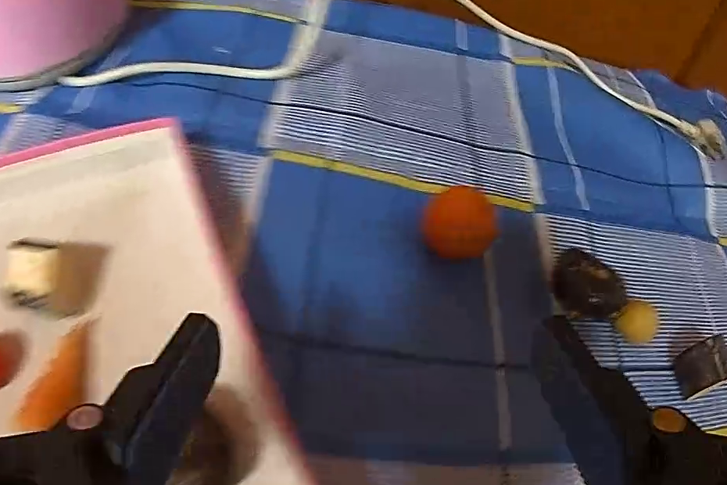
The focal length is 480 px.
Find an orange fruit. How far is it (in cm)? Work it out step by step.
Position in the image: (459, 222)
Edges: (421, 223), (497, 223)
Size in pixels = 497 - 421 = 76 px
Real size ≈ 3.9 cm
Depth = focal length × real size / size in pixels = 480 × 3.9 / 76 = 24.6 cm
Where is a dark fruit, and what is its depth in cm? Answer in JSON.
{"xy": [588, 285], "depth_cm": 22.8}
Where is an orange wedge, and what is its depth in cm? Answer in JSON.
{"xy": [55, 382], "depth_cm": 14.7}
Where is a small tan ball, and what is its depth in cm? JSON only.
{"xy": [637, 320], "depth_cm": 22.7}
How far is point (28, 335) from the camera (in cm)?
16.9
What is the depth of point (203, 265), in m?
0.210
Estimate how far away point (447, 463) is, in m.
0.179
